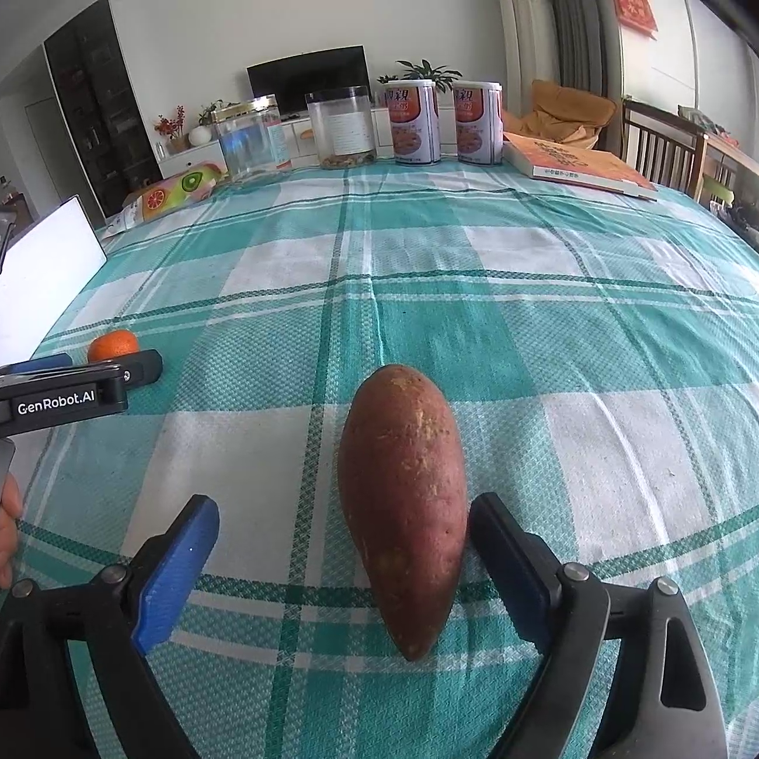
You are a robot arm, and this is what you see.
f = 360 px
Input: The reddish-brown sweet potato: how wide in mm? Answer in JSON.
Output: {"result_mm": 35}
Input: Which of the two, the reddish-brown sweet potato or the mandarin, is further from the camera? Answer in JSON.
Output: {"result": "mandarin"}
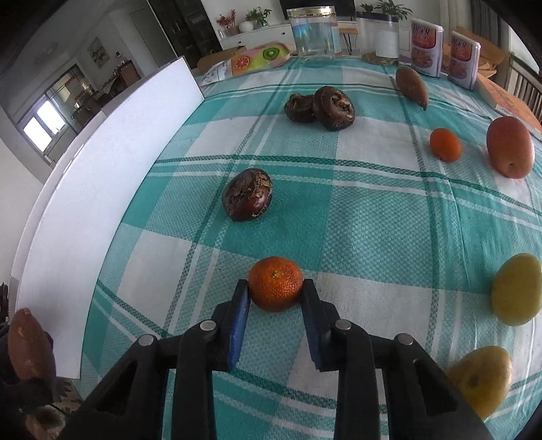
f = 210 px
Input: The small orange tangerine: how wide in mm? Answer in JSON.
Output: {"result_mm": 30}
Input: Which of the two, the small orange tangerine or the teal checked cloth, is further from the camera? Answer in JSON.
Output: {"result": "teal checked cloth"}
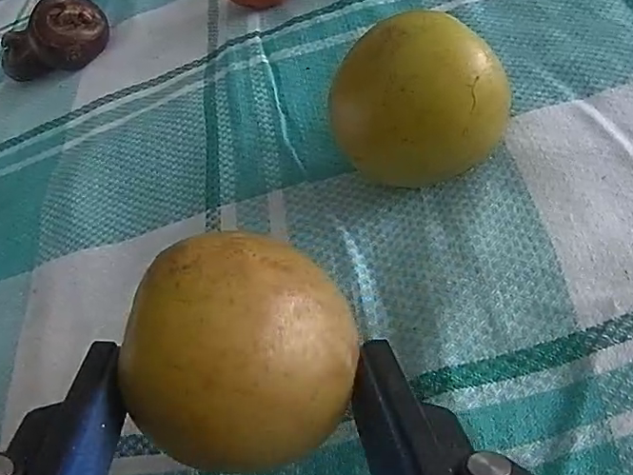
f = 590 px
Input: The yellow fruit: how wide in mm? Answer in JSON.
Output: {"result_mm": 42}
